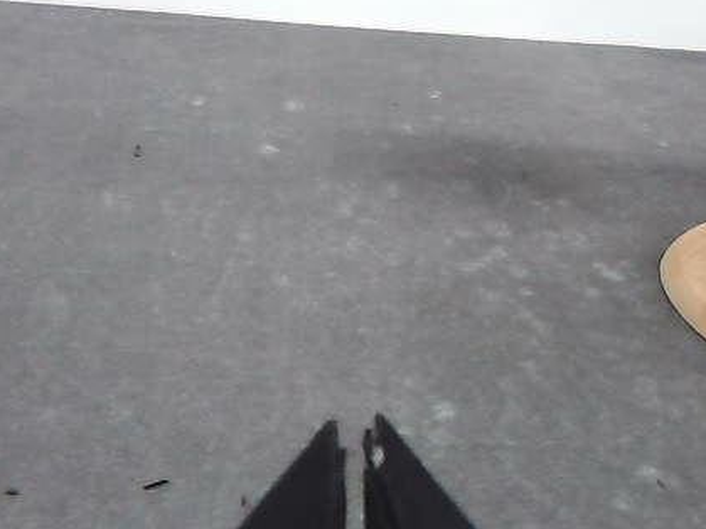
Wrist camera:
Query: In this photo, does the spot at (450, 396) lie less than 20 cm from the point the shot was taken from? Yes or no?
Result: no
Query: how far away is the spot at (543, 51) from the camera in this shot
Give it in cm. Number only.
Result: 70.1
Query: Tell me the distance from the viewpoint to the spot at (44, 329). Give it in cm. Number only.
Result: 31.4
